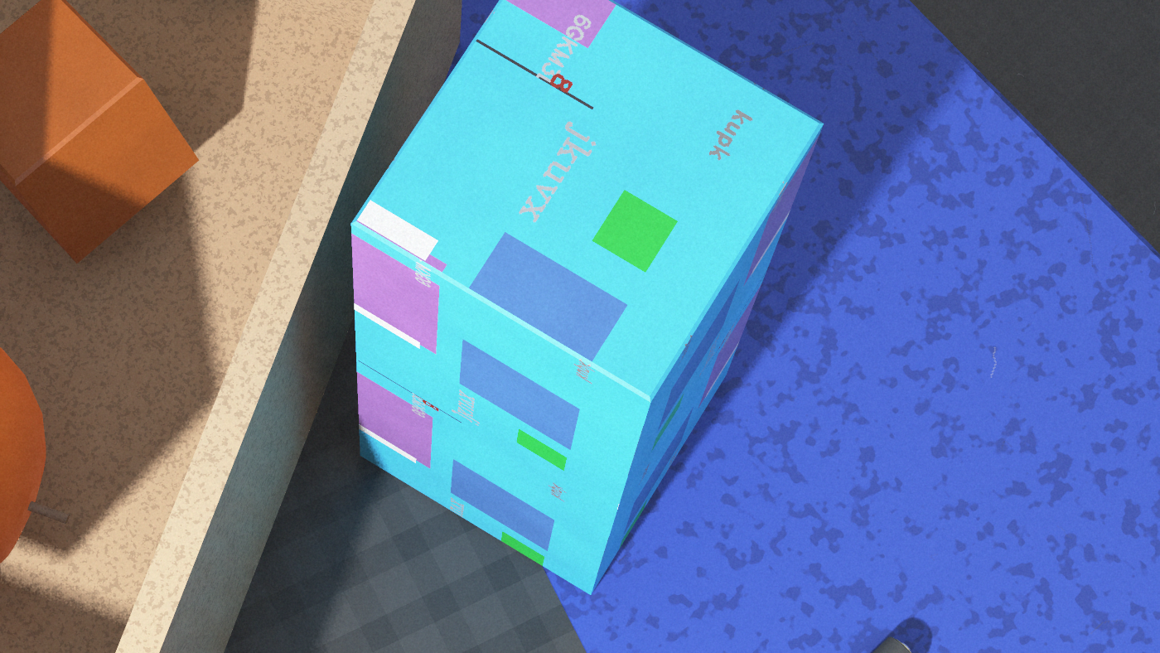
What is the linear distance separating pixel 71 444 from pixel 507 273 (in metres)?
0.23

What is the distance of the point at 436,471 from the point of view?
0.81 metres

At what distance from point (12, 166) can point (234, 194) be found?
7.7 centimetres

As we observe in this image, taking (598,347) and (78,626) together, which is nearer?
(598,347)

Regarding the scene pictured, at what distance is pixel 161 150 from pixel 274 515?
3.96 inches

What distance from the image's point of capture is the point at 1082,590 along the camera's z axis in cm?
84.3

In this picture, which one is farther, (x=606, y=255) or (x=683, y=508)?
(x=683, y=508)

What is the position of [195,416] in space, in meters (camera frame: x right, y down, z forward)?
(-0.103, 0.024, 0.839)

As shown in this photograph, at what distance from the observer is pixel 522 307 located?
0.65 metres

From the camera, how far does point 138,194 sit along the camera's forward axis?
829mm

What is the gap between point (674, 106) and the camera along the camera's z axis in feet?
2.16

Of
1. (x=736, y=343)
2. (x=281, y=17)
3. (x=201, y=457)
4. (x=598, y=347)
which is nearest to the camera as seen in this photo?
(x=598, y=347)

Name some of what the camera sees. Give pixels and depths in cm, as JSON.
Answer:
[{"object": "box", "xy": [565, 272], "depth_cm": 64.7}]

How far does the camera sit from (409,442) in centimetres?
79.4

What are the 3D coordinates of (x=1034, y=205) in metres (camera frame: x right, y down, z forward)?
(0.126, -0.034, 0.873)

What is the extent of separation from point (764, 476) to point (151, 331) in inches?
6.68

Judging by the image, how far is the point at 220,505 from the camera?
71.9cm

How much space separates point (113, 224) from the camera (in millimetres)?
830
